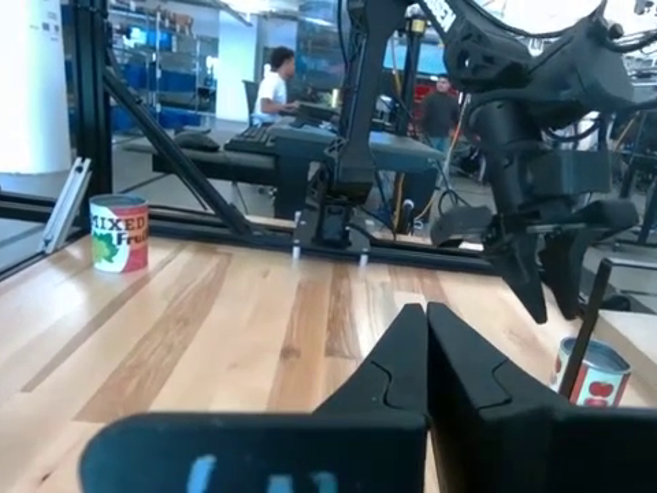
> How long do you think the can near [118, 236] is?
About 101mm.
